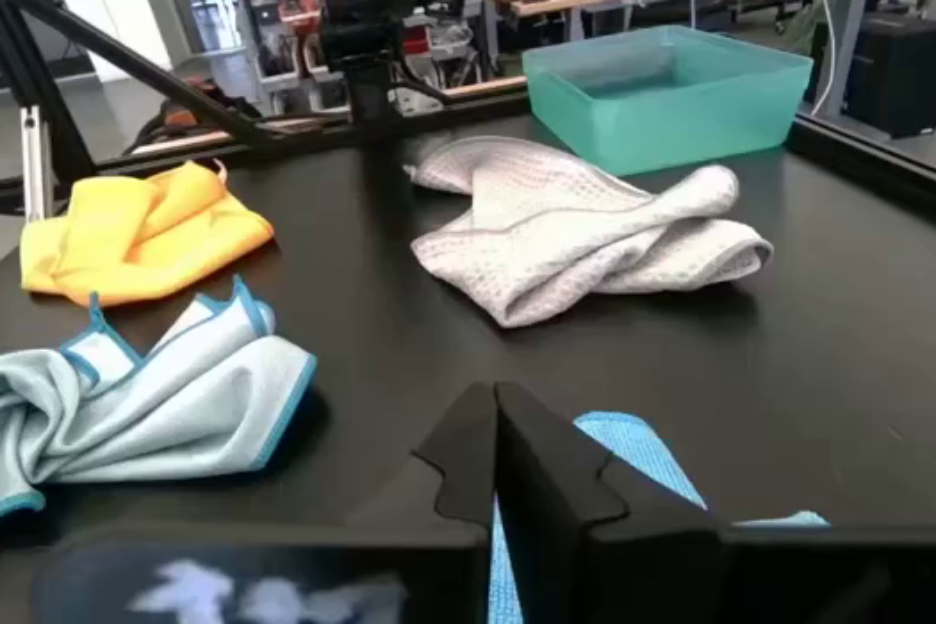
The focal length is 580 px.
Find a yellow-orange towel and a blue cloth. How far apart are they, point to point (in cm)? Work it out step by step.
Yellow-orange towel: at (148, 232), depth ≈ 51.1 cm
Blue cloth: at (619, 430), depth ≈ 21.9 cm
Offset across the image ≈ 34.3 cm
Depth offset = 51.1 − 21.9 = 29.2 cm
Total distance = √(offset across the image² + depth offset²) = √(34.3² + 29.2²) = 45.0 cm
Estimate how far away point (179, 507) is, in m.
0.265
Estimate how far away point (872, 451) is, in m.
0.238
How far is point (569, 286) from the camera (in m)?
0.338
